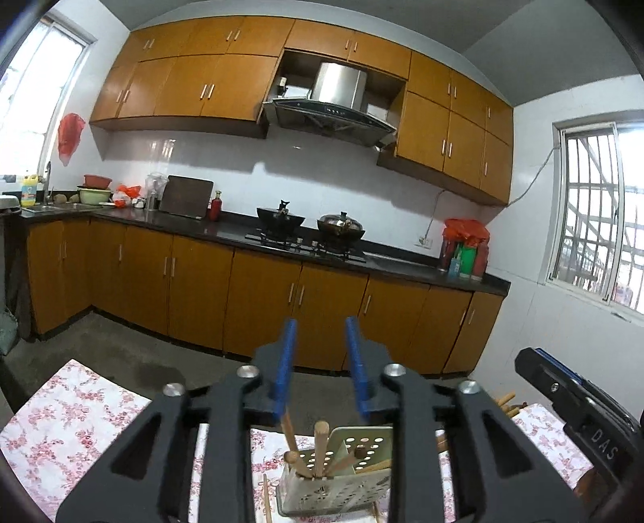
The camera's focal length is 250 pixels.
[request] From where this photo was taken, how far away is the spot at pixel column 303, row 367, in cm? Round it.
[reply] 143 centimeters
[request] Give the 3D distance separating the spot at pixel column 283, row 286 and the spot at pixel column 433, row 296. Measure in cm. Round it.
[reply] 91 centimeters
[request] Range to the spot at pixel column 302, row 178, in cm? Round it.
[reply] 176 centimeters
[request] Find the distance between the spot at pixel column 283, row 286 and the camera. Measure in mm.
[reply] 1321 millimeters
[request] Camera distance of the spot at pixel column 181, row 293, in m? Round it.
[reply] 1.26 meters
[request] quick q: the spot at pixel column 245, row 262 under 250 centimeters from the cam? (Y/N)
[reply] Y
